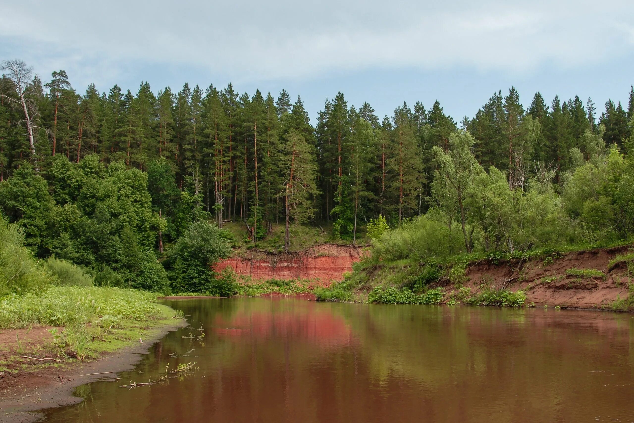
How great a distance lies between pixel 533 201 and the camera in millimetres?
31562

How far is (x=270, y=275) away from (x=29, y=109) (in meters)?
37.8

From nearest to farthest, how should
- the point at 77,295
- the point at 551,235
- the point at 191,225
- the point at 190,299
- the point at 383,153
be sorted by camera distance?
1. the point at 77,295
2. the point at 551,235
3. the point at 190,299
4. the point at 191,225
5. the point at 383,153

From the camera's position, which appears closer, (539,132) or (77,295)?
(77,295)

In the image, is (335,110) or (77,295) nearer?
(77,295)

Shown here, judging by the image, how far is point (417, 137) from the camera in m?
70.6

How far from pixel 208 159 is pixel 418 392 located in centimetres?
5837

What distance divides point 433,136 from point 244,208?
29951 mm

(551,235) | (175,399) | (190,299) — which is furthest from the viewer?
(190,299)

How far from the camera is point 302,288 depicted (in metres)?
54.8

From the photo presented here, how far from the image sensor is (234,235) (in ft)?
203

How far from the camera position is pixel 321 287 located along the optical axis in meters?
47.7

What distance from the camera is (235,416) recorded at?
6766 mm

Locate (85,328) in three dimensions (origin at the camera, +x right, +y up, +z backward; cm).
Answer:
(-631, -320, -1200)

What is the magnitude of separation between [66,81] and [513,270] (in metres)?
60.3

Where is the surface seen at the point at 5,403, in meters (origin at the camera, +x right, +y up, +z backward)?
(-4.95, -3.05, -7.00)

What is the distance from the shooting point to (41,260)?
36062 millimetres

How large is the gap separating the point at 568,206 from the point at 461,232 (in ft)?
28.9

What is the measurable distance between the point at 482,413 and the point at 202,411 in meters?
4.31

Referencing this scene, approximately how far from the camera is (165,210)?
6019cm

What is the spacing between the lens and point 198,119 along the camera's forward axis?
70250 millimetres

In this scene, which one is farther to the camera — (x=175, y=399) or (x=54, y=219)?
(x=54, y=219)

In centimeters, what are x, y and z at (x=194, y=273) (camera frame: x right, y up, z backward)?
(-1416, -716, -5081)
